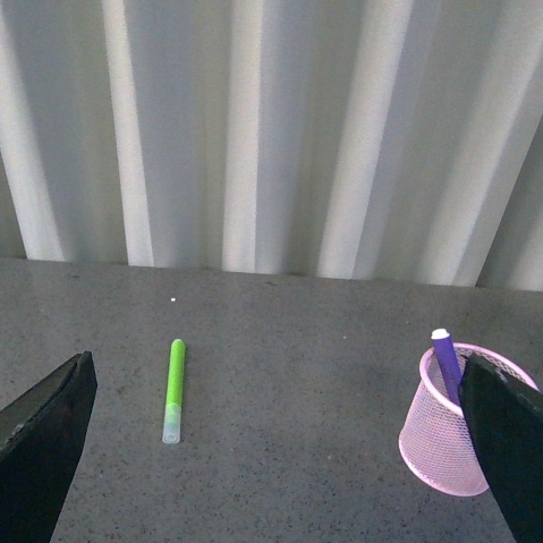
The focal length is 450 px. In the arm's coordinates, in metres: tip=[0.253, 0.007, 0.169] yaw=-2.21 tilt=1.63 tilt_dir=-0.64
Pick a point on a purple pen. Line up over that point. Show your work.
Purple pen: pixel (442, 344)
Spot straight below the gripper: below the picture
Error right in the picture ≈ 0.172 m
Error up in the picture ≈ 0.229 m
Picture right, in the arm's axes = (cos(yaw), sin(yaw)) = (cos(-2.21), sin(-2.21)) = (-0.597, -0.803)
Picture up, in the arm's axes = (-sin(yaw), cos(yaw)) = (0.803, -0.597)
Move = error right * picture right + error up * picture up = 0.172 * (-0.597, -0.803) + 0.229 * (0.803, -0.597) = (0.081, -0.275) m
New position = tip + move = (0.253, 0.007) + (0.081, -0.275) = (0.334, -0.268) m
Length of the move = sqrt(0.081^2 + (-0.275)^2) = 0.287 m
Lined up before the move (within 0.02 m)? 0.287 >= 0.02, so no
